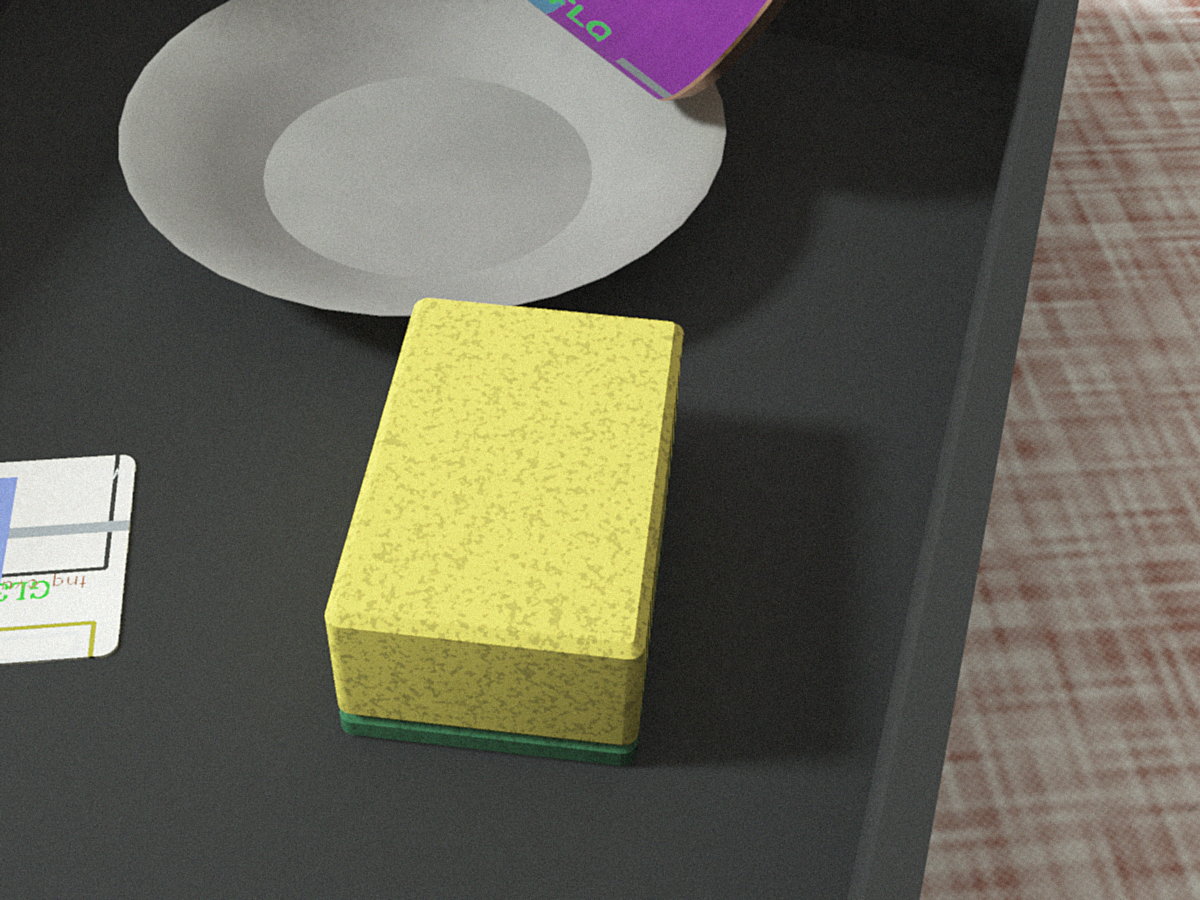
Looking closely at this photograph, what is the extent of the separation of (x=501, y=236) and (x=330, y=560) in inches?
4.17

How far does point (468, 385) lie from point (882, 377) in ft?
0.356

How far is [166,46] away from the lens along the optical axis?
43.7cm

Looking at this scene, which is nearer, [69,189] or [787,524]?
[787,524]

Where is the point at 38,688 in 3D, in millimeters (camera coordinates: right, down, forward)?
(-109, 46, 324)

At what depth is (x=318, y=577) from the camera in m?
0.344

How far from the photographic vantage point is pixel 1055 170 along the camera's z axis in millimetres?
451

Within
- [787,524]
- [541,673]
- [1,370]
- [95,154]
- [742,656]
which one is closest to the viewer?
[541,673]

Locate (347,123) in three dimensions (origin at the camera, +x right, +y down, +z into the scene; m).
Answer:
(-0.067, -0.087, 0.445)

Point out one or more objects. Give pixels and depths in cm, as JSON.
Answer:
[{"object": "plate", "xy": [408, 152], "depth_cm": 43.7}]

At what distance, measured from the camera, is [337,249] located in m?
0.409

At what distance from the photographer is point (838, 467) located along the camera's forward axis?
37.0cm

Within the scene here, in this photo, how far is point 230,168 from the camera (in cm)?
42.4

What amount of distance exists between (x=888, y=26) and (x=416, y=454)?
9.01 inches

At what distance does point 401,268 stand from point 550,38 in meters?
0.095

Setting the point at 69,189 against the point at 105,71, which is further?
the point at 105,71

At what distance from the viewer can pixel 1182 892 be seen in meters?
0.304

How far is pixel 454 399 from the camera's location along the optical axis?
0.329 meters
